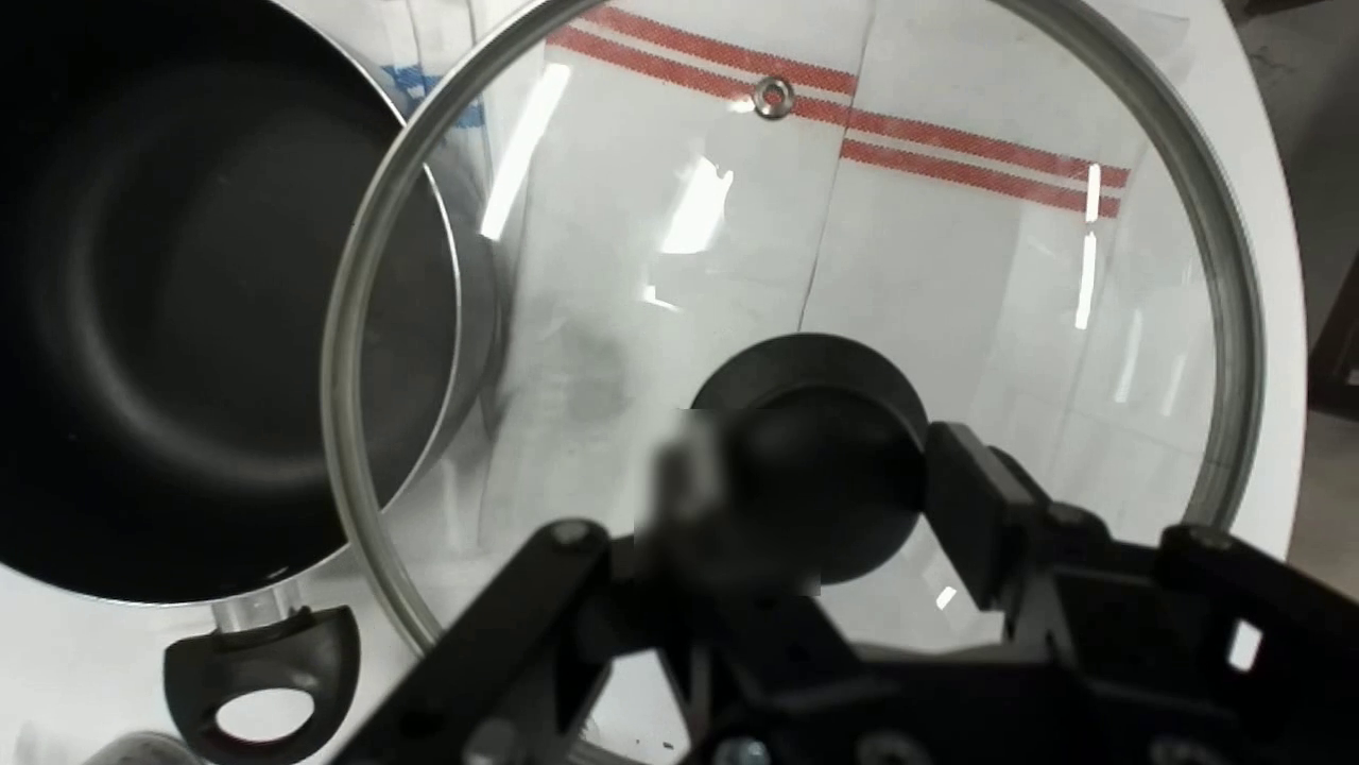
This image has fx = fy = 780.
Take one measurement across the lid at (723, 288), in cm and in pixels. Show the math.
Real span ≈ 23.8 cm
Opposite edges: (326, 347), (1236, 214)
Apparent span = √((1236 − 326)² + (347 − 214)²) = 920 px
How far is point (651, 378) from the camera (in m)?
0.394
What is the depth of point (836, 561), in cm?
16.4
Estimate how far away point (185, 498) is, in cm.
38.2
